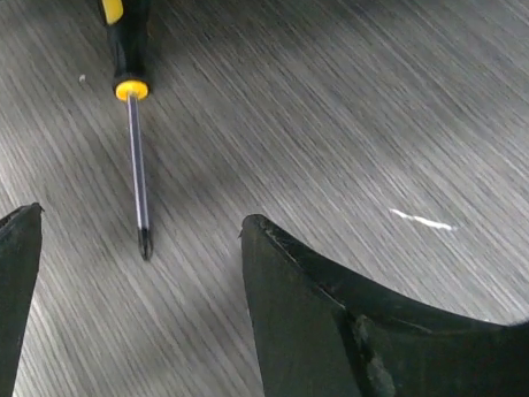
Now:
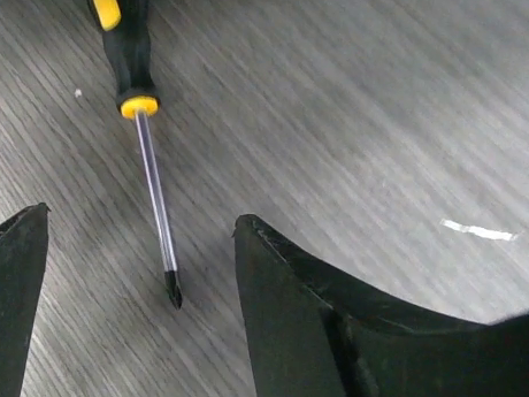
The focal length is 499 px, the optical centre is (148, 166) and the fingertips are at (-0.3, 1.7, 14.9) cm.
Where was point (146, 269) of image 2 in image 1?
[121, 225]
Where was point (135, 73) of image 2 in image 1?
[130, 61]
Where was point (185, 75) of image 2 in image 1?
[177, 70]
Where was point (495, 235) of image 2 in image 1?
[436, 225]
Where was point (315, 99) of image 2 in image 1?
[289, 99]
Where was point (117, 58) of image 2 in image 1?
[117, 47]
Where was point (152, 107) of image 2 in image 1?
[143, 91]
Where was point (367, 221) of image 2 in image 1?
[323, 204]
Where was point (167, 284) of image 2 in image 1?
[138, 239]
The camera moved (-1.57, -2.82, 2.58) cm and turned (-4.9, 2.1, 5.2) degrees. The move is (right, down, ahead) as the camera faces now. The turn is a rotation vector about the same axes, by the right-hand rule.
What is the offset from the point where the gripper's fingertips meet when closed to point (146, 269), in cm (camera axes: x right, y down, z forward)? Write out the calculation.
Same point in image 1: (121, 225)
Lens distortion: small
Corrected for the turn = (121, 225) rotated by (4.9, -2.1, -5.2) degrees = (106, 185)
Shift in y = 185 - 269 = -84 px
Pixels from centre = 185 - 166 = 19 px
Depth = (focal length * move down - pixels from centre * move ahead) / shift = (499 * (-2.82) - 19 * 2.58) / (-84) = (-1407.18 - 49.02) / (-84) = -1456.2 / (-84) = 17.3 cm
Right of the camera = (x - centre x) * depth / focal length = (146 - 148) * 17.3 / 499 = -0.1 cm
Down from the camera = (y - centre y) * depth / focal length = (269 - 166) * 17.3 / 499 = 3.6 cm
From the fingertips = (right, down, depth) - fingertips = (-0.1, 3.6, 17.3) - (-0.3, 1.7, 14.9) = (0.2, 1.9, 2.4) cm
Between the fingers? no
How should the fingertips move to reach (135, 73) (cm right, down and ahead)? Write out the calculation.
Same point in image 1: (130, 61)
Lens distortion: small
Corrected for the turn = (130, 61) rotated by (4.9, -2.1, -5.2) degrees = (99, 18)
Shift in y = 18 - 73 = -55 px
Pixels from centre = 18 - 166 = -148 px
Depth = (focal length * move down - pixels from centre * move ahead) / shift = (499 * (-2.82) - (-148) * 2.58) / (-55) = (-1407.18 - (-381.84)) / (-55) = -1025.34 / (-55) = 18.6 cm
Right of the camera = (x - centre x) * depth / focal length = (135 - 148) * 18.6 / 499 = -0.5 cm
Down from the camera = (y - centre y) * depth / focal length = (73 - 166) * 18.6 / 499 = -3.5 cm
From the fingertips = (right, down, depth) - fingertips = (-0.5, -3.5, 18.6) - (-0.3, 1.7, 14.9) = (-0.2, -5.2, 3.7) cm
Between the fingers? no
